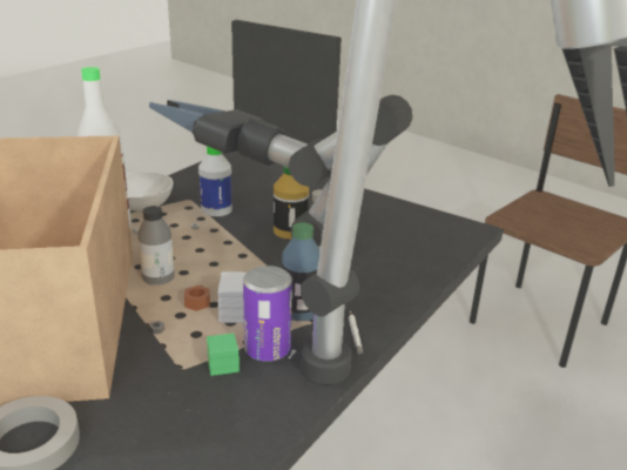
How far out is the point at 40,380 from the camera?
82.1cm

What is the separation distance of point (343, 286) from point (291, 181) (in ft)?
1.367

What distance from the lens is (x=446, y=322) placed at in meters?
2.652

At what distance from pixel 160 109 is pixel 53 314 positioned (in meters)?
0.427

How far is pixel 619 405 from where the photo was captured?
2253 mm

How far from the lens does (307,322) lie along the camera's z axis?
101.3 centimetres

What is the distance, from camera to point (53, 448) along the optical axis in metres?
0.742

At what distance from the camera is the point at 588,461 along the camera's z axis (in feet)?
6.652

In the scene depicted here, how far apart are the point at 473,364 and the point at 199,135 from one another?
171.4cm

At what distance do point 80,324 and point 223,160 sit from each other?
1.865 feet

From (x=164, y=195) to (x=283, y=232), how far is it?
257mm

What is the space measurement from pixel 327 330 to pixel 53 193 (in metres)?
0.543

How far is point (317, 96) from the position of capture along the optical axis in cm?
276.6

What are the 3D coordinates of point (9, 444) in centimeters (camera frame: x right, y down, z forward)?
(-35.8, 24.7, 77.6)

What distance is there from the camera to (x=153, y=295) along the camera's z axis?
41.90 inches

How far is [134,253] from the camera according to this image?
118.2 centimetres

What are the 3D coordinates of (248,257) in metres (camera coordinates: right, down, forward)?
(-0.116, 0.041, 1.181)

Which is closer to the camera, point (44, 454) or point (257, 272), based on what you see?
point (44, 454)

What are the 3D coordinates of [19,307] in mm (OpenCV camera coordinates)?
(-342, 84, 769)
